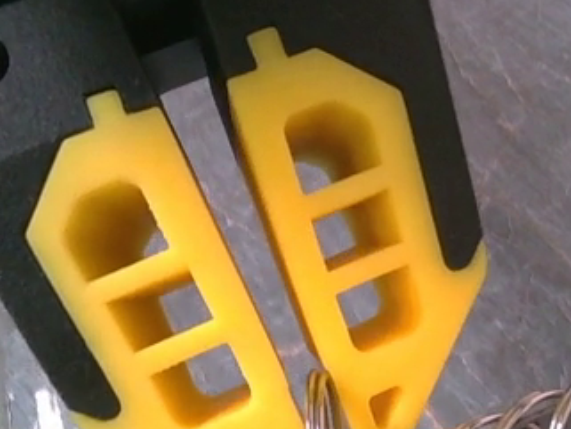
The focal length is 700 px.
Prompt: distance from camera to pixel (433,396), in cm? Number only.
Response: 31.1

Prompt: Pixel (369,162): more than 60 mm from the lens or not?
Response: Yes.

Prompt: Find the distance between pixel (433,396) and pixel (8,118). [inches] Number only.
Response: 10.4

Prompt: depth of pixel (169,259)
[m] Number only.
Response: 0.090

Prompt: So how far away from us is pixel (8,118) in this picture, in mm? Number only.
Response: 84

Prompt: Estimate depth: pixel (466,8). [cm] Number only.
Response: 45.0

